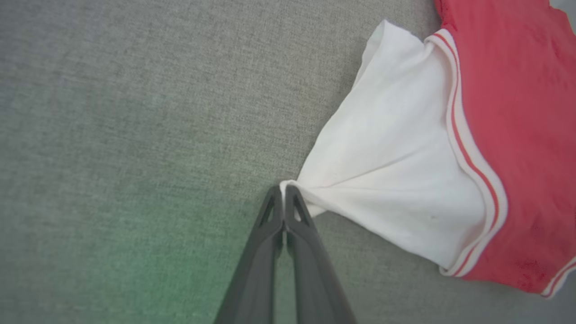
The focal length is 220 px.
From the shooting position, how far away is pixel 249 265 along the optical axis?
6.1cm

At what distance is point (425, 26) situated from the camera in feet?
0.484

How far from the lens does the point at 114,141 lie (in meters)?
0.089

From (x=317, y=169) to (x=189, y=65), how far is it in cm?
7.6

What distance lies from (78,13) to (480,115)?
0.217 m

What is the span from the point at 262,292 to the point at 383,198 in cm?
7.3

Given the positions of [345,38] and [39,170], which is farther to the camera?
[345,38]

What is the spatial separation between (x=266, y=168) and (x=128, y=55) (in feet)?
0.264

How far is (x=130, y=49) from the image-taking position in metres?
0.098

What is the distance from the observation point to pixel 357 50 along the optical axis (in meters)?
0.127

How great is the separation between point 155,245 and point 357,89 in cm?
11.5

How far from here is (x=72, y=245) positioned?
79mm

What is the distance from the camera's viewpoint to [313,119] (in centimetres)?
11.1

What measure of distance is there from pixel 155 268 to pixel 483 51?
215 mm

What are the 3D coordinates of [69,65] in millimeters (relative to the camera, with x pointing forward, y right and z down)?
(91, -94, -39)

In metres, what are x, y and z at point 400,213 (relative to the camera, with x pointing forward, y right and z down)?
(0.108, 0.055, 0.028)

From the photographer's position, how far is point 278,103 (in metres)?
0.108

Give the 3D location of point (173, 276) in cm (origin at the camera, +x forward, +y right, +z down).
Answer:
(8.5, -4.4, 4.7)

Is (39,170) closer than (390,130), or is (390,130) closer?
(39,170)

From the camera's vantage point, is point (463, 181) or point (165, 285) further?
point (463, 181)

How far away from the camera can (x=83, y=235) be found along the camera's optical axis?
8.1 cm
